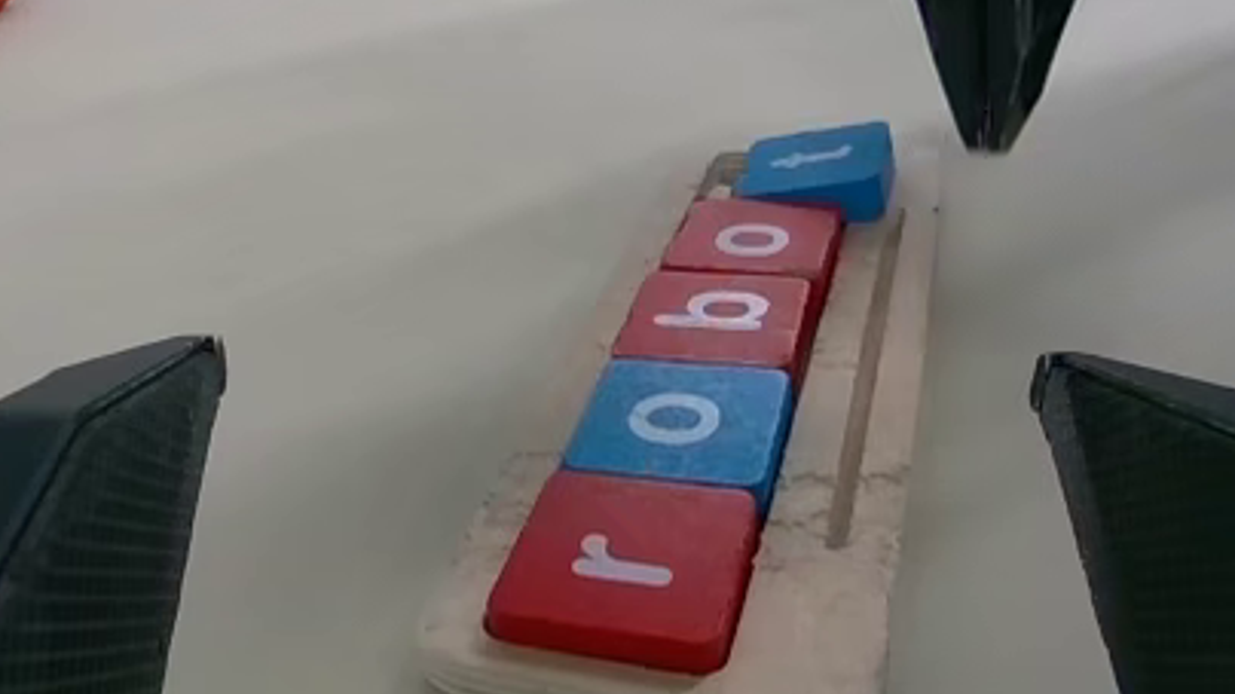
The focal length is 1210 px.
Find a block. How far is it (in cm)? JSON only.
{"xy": [625, 567], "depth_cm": 15.9}
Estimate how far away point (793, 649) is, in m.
0.151
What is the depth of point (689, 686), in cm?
14.9
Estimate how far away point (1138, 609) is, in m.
0.085
